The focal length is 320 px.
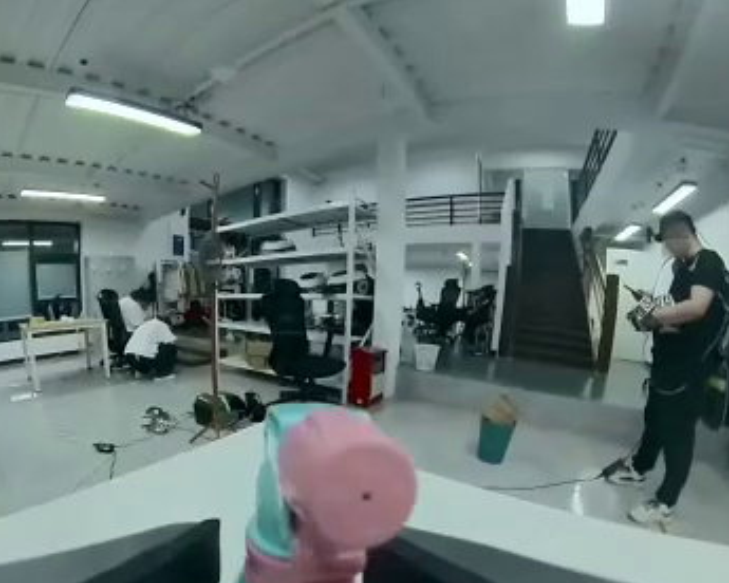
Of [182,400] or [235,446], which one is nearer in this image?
[235,446]

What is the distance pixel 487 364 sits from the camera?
158.35 inches

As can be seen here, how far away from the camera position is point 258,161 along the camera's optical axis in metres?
4.353

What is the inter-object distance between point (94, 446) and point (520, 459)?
121.99 inches

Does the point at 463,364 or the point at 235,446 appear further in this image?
the point at 463,364

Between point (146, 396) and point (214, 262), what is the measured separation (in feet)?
6.931

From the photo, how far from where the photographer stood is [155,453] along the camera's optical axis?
1.600 meters

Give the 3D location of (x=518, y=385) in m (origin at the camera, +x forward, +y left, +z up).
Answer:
(3.015, -1.540, -0.851)

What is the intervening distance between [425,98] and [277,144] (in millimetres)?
1949

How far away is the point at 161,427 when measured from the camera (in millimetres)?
1902

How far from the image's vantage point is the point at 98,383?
295.9 centimetres

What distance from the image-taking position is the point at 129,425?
1.949 meters

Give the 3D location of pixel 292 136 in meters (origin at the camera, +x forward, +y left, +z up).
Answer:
(3.891, 0.813, 1.962)

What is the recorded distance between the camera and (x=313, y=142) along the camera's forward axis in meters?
4.076

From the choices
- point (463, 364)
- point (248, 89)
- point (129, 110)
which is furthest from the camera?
point (463, 364)

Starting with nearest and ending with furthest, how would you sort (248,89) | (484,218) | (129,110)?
(129,110) < (248,89) < (484,218)

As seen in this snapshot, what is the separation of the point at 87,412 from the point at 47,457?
0.903 meters

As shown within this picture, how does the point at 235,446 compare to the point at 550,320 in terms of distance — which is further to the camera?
the point at 550,320

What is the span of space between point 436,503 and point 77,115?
4.176 m

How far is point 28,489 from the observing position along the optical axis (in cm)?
93.0

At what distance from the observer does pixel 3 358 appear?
10.913 ft

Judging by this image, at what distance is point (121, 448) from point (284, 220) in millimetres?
2911

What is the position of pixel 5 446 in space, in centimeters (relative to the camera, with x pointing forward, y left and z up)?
(123.6, 264.5, -101.6)
